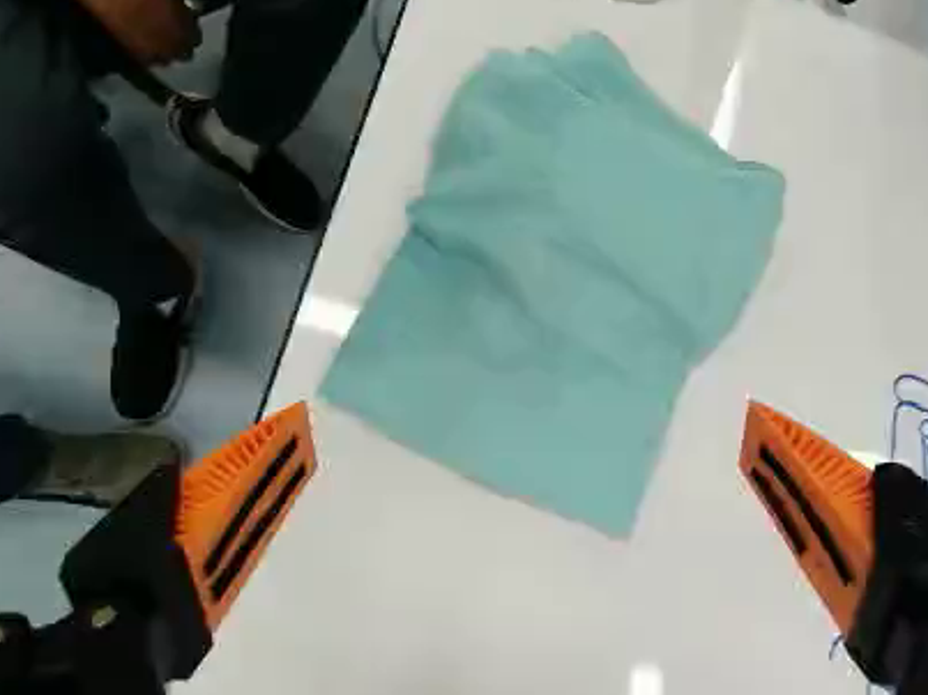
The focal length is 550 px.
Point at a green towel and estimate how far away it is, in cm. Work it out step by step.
Position in the image: (556, 277)
Opposite edges: (418, 199), (713, 346)
Apparent size = √((713 - 418)² + (346 - 199)²) = 330 px
Physical size ≈ 16.9 cm
Distance from the camera = focal length · physical size / apparent size = 550 · 16.9 / 330 = 28.2 cm
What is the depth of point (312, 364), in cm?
25.6
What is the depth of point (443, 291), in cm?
26.3
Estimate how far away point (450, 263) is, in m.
0.27
